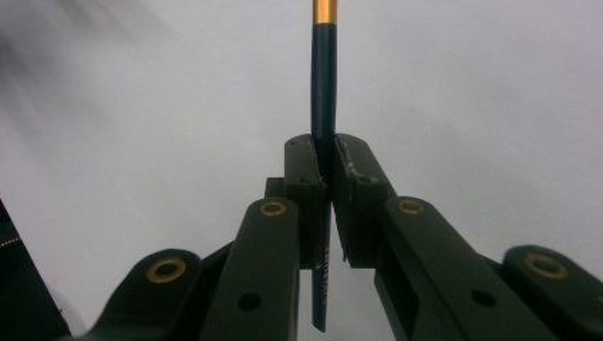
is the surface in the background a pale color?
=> yes, the background surface is a pale whitish grey.
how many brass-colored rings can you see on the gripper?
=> there are four brass-colored rings on the gripper.
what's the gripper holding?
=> a thin dark teal stick with a gold band
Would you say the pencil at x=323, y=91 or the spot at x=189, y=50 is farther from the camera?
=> spot at x=189, y=50
